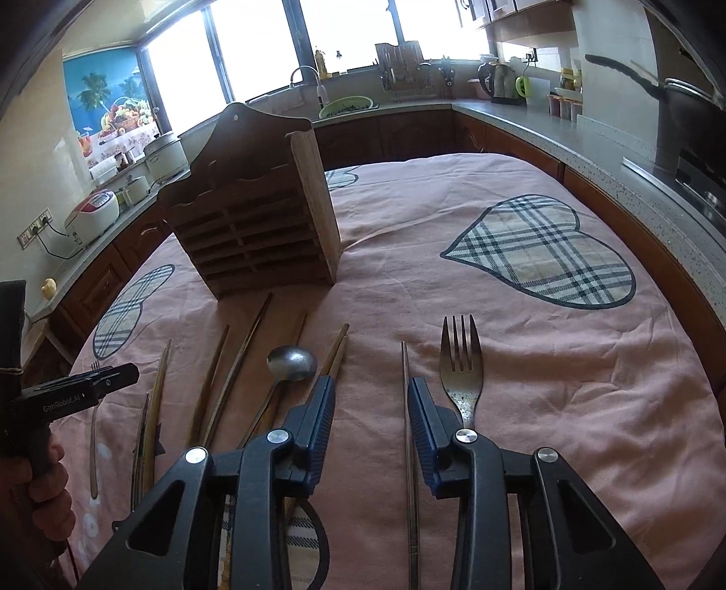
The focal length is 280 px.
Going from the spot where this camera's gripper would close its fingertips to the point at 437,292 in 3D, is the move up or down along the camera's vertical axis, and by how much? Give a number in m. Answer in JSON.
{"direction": "up", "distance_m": 0.052}

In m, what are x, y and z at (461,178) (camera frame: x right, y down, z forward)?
(0.144, -0.206, 0.380)

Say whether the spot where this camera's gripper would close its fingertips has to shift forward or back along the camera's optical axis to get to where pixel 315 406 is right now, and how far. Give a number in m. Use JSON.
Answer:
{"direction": "back", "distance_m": 0.031}

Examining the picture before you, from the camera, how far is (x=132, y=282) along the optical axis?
1.272ft

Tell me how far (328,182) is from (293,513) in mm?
496

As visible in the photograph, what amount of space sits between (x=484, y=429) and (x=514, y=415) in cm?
2.0

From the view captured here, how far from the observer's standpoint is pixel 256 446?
71 mm

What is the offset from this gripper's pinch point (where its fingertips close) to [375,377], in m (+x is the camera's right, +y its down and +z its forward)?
(0.003, 0.006, 0.048)

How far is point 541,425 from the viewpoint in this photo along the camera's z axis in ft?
0.418

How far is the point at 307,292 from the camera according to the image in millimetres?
254

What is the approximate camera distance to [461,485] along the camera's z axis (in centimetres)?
6.4

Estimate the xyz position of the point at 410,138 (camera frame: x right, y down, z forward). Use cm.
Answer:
(20.2, -83.3, 115.2)

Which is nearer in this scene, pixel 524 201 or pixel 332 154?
pixel 524 201

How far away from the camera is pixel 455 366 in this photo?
0.170m

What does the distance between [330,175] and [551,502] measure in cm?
57.0

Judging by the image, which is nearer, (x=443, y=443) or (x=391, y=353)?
(x=443, y=443)

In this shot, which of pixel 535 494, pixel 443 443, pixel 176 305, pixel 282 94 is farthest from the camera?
pixel 282 94

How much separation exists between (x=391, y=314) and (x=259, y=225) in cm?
13.3

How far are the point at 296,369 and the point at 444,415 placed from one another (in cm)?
11.9

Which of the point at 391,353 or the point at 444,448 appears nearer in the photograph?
the point at 444,448

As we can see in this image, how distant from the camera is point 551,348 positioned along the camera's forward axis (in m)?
0.159

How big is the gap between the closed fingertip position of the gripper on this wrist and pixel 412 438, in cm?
4.4

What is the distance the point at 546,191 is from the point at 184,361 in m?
0.487

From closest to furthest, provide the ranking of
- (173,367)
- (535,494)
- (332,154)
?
(535,494)
(173,367)
(332,154)

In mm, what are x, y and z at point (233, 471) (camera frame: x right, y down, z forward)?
(-39, 46, 64)

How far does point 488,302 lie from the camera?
203 mm

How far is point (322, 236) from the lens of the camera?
0.759 ft
